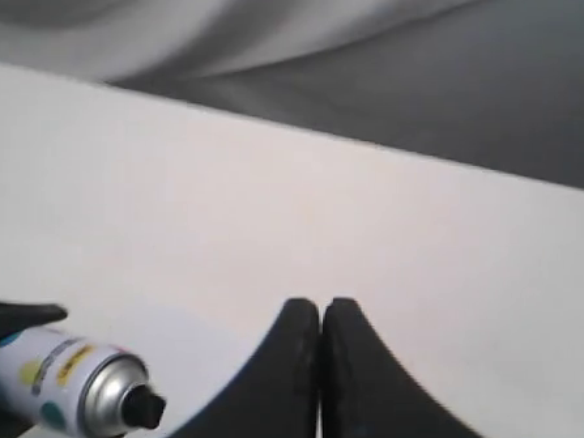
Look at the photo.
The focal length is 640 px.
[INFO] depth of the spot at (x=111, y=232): 0.739 meters
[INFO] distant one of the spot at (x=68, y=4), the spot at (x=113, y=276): the spot at (x=68, y=4)
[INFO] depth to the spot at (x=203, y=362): 0.592 meters
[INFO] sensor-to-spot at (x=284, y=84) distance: 1.094 meters
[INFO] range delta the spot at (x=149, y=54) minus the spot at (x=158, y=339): 0.553 meters
